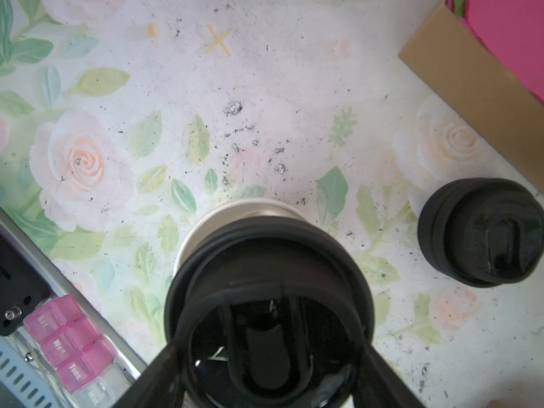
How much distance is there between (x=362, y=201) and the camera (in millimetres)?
225

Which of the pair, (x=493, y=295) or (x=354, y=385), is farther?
(x=493, y=295)

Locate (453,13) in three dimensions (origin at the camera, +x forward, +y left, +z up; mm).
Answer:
(160, -122, 119)

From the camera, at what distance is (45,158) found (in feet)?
0.762

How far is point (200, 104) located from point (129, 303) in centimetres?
20.7

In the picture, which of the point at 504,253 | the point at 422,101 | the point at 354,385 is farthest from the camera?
the point at 422,101

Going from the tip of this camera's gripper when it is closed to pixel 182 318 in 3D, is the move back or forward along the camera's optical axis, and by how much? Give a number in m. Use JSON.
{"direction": "back", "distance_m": 0.019}

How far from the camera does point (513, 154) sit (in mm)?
209

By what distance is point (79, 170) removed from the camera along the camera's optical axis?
0.232 m

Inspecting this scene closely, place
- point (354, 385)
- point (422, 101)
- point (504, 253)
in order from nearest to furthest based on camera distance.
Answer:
point (354, 385)
point (504, 253)
point (422, 101)

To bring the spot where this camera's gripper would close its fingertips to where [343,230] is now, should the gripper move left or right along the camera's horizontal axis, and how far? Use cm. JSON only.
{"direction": "right", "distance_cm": 7.2}

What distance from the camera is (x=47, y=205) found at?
0.770 ft

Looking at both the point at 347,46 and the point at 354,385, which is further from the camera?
the point at 347,46

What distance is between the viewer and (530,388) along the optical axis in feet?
0.755

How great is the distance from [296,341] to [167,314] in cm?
5.2

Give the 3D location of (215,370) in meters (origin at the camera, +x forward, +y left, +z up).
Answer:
(0.084, 0.021, -0.059)

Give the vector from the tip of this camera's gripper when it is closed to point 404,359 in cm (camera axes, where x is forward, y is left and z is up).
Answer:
(13.9, -13.8, -9.6)

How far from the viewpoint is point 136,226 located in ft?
0.764

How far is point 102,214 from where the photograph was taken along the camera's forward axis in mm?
233

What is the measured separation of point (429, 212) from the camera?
0.213m

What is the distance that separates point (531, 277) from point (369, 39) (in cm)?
26.6

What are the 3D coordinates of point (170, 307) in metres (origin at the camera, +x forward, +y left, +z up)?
(0.090, 0.041, -0.039)

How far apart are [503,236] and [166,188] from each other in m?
0.302

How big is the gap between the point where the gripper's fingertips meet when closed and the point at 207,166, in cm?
17.3

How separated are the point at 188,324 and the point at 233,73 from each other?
0.700 feet

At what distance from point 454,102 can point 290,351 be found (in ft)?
0.807
